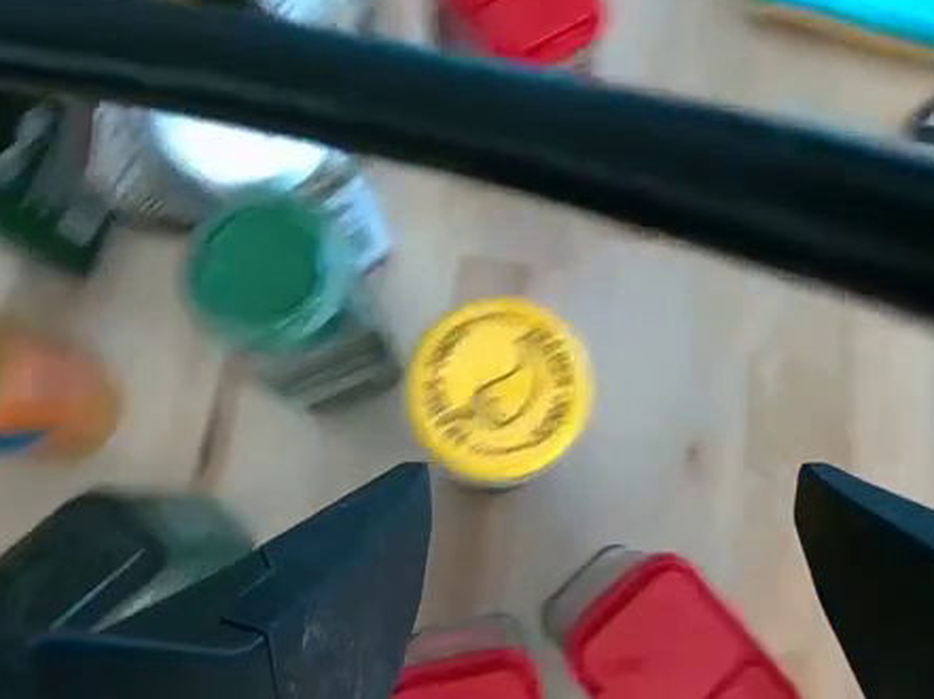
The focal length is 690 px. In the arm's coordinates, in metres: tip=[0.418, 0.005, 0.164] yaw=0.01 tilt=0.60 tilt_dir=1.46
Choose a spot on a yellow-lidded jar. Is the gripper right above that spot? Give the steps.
Yellow-lidded jar: pixel (498, 392)
Going straight down, the gripper lands at: (540, 520)
Offset right in the picture ≈ -0.019 m
Offset up in the picture ≈ 0.029 m
Picture right, in the arm's axes = (cos(yaw), sin(yaw)) = (cos(0.01), sin(0.01)) = (1.000, 0.010)
Picture up, in the arm's axes = (-sin(yaw), cos(yaw)) = (-0.010, 1.000)
Move = offset right × picture right + offset up × picture up = -0.019 × (1.000, 0.010) + 0.029 × (-0.010, 1.000) = (-0.019, 0.029) m
Target = tip + move = (0.418, 0.005) + (-0.019, 0.029) = (0.399, 0.034) m
Length of the move = √((-0.019)² + 0.029²) = 0.035 m
Lined up (within 0.02 m)? 0.035 ≥ 0.02, so no
